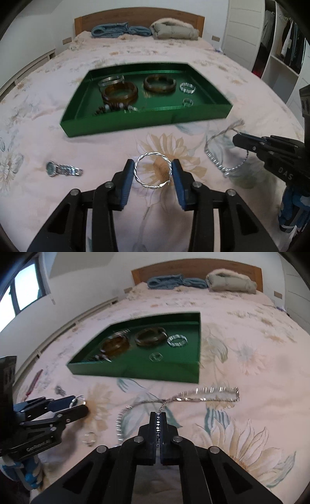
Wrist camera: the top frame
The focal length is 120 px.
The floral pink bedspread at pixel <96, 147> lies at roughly 152 millimetres from the camera.
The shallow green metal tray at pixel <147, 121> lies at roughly 170 millimetres from the camera.
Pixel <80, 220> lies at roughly 47 millimetres from the camera.
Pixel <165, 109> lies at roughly 164 millimetres from the camera.
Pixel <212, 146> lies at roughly 163 millimetres from the camera.
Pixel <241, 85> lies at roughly 349 millimetres from the camera.
